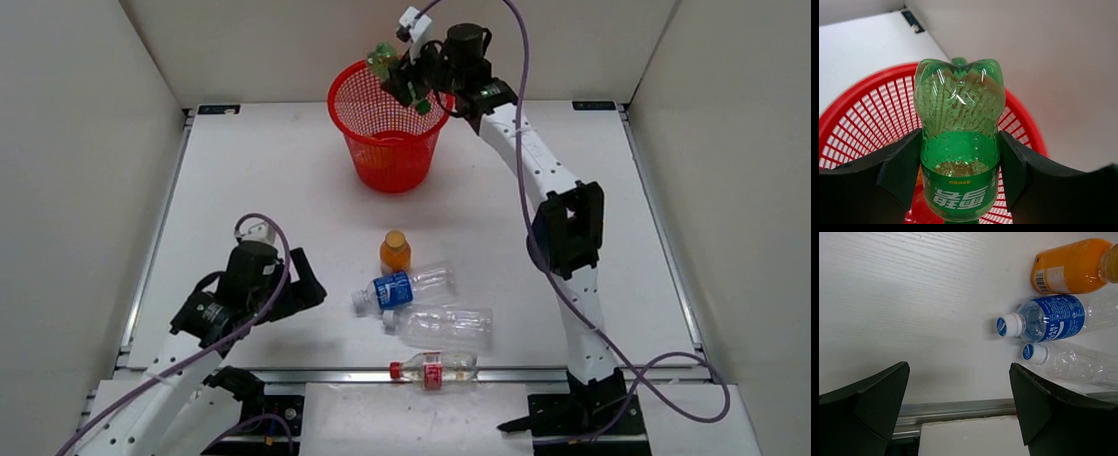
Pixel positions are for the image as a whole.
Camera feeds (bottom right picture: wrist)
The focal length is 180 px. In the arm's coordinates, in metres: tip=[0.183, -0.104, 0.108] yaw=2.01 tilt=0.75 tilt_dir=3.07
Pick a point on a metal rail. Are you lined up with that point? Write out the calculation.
Metal rail: pixel (959, 411)
Where the gripper would land if lowered straight down: (930, 341)
Offset right in the picture ≈ 0.041 m
Offset up in the picture ≈ -0.121 m
Picture right, in the arm's axes = (cos(yaw), sin(yaw)) = (cos(2.01), sin(2.01)) = (-0.425, 0.905)
Picture up, in the arm's axes = (-sin(yaw), cos(yaw)) = (-0.905, -0.425)
Move = offset right × picture right + offset up × picture up = 0.041 × (-0.425, 0.905) + (-0.121) × (-0.905, -0.425) = (0.092, 0.089) m
New position = tip + move = (0.183, -0.104) + (0.092, 0.089) = (0.275, -0.015) m
Distance to move = √(0.092² + 0.089²) = 0.128 m
Lined up (within 0.02 m)? 0.128 ≥ 0.02, so no
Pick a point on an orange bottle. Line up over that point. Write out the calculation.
Orange bottle: pixel (1071, 267)
Where the gripper would land if lowered straight down: (930, 341)
Offset right in the picture ≈ 0.152 m
Offset up in the picture ≈ 0.089 m
Picture right, in the arm's axes = (cos(yaw), sin(yaw)) = (cos(2.01), sin(2.01)) = (-0.425, 0.905)
Picture up, in the arm's axes = (-sin(yaw), cos(yaw)) = (-0.905, -0.425)
Move = offset right × picture right + offset up × picture up = 0.152 × (-0.425, 0.905) + 0.089 × (-0.905, -0.425) = (-0.145, 0.100) m
New position = tip + move = (0.183, -0.104) + (-0.145, 0.100) = (0.038, -0.004) m
Distance to move = √((-0.145)² + 0.100²) = 0.176 m
Lined up already (within 0.02 m)? 0.176 ≥ 0.02, so no
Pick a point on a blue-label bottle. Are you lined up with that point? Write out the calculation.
Blue-label bottle: pixel (1052, 318)
Where the gripper would land if lowered straight down: (930, 341)
Offset right in the picture ≈ 0.141 m
Offset up in the picture ≈ 0.029 m
Picture right, in the arm's axes = (cos(yaw), sin(yaw)) = (cos(2.01), sin(2.01)) = (-0.425, 0.905)
Picture up, in the arm's axes = (-sin(yaw), cos(yaw)) = (-0.905, -0.425)
Move = offset right × picture right + offset up × picture up = 0.141 × (-0.425, 0.905) + 0.029 × (-0.905, -0.425) = (-0.086, 0.115) m
New position = tip + move = (0.183, -0.104) + (-0.086, 0.115) = (0.097, 0.011) m
Distance to move = √((-0.086)² + 0.115²) = 0.144 m
Lined up (within 0.02 m)? 0.144 ≥ 0.02, so no
